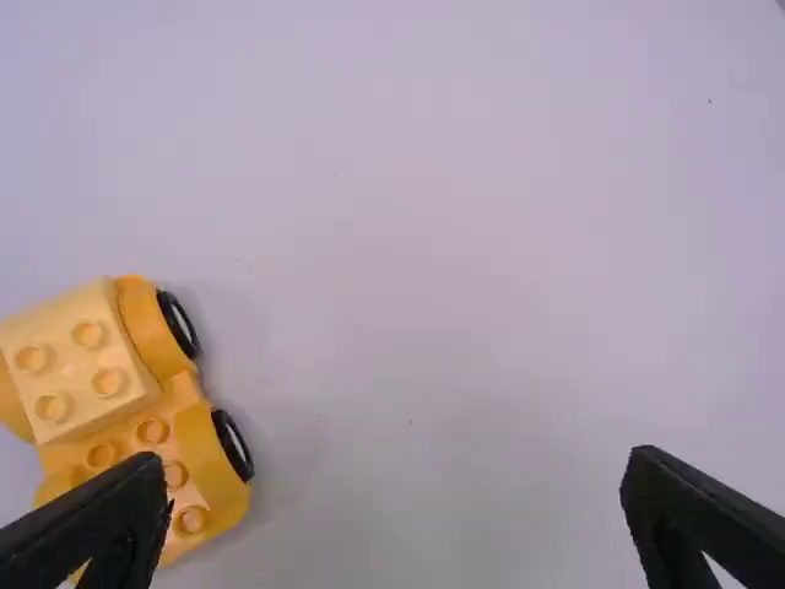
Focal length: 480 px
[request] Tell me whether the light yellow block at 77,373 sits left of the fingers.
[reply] yes
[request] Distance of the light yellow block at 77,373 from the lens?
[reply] roughly 14.4 cm
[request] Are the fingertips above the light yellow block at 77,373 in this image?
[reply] no
